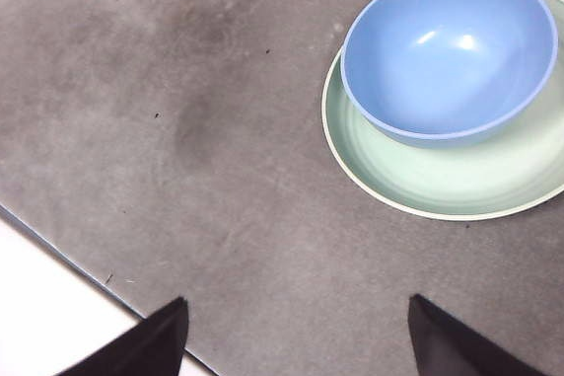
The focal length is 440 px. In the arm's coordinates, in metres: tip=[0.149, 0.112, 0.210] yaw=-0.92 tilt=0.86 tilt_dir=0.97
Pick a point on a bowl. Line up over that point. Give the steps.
Bowl: pixel (448, 51)
Spot straight below the gripper: (395, 370)
Gap right in the picture ≈ 0.063 m
Gap up in the picture ≈ 0.239 m
Picture right, in the arm's axes = (cos(yaw), sin(yaw)) = (cos(-0.92), sin(-0.92)) = (0.606, -0.796)
Picture up, in the arm's axes = (-sin(yaw), cos(yaw)) = (0.796, 0.606)
Move = gap right × picture right + gap up × picture up = 0.063 × (0.606, -0.796) + 0.239 × (0.796, 0.606) = (0.228, 0.095) m
New position = tip + move = (0.149, 0.112) + (0.228, 0.095) = (0.377, 0.207) m
Length of the move = √(0.228² + 0.095²) = 0.247 m
Already lined up (within 0.02 m)? 0.247 ≥ 0.02, so no
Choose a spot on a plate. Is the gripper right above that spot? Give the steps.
Plate: pixel (467, 171)
Spot straight below the gripper: (395, 370)
Gap right in the picture ≈ 0.063 m
Gap up in the picture ≈ 0.132 m
Picture right, in the arm's axes = (cos(yaw), sin(yaw)) = (cos(-0.92), sin(-0.92)) = (0.606, -0.796)
Picture up, in the arm's axes = (-sin(yaw), cos(yaw)) = (0.796, 0.606)
Move = gap right × picture right + gap up × picture up = 0.063 × (0.606, -0.796) + 0.132 × (0.796, 0.606) = (0.143, 0.030) m
New position = tip + move = (0.149, 0.112) + (0.143, 0.030) = (0.292, 0.142) m
Length of the move = √(0.143² + 0.030²) = 0.146 m
Lined up (within 0.02 m)? 0.146 ≥ 0.02, so no
